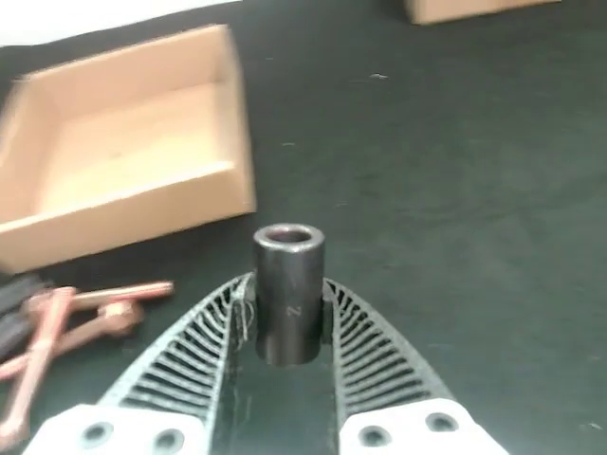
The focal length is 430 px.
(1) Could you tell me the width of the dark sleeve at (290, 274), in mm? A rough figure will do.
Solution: 18 millimetres.
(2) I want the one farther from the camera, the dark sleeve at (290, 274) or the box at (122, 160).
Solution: The box.
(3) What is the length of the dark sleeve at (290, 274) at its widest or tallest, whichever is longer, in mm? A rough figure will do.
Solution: 40 millimetres.
